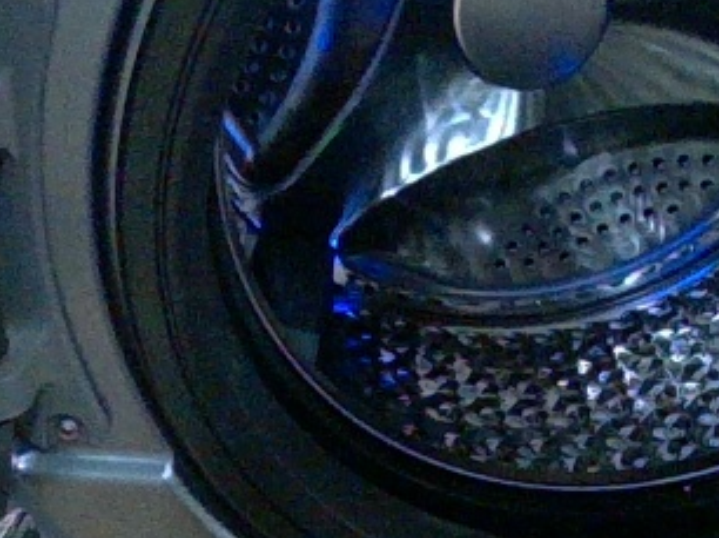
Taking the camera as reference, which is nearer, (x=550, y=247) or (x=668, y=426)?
(x=668, y=426)

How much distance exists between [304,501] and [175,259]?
0.386ft

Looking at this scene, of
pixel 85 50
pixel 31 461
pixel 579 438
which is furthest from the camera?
pixel 579 438

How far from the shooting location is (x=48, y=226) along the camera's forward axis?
289 mm

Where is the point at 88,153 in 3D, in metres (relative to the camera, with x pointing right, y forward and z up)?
(-0.081, 0.281, 0.034)

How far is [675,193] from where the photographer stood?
0.715 metres

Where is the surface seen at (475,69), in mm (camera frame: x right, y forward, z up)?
(87, 729, 148)

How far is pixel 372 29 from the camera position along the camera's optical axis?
2.308 feet

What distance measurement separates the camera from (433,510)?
1.371 ft

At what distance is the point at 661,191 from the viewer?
720 millimetres

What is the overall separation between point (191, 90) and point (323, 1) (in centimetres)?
40.8

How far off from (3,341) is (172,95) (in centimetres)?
9.3

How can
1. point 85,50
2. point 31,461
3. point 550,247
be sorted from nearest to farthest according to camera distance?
point 85,50 → point 31,461 → point 550,247

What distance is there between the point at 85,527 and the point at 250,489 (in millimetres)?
64

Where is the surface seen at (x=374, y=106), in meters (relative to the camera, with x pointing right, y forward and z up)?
(0.011, 0.733, 0.121)

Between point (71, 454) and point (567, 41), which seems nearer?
point (71, 454)

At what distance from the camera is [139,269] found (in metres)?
0.302

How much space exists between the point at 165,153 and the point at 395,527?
0.643 feet

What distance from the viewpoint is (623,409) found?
1.683 feet

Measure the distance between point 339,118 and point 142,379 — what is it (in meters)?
0.429

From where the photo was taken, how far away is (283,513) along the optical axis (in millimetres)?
360

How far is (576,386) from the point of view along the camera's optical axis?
1.787 ft
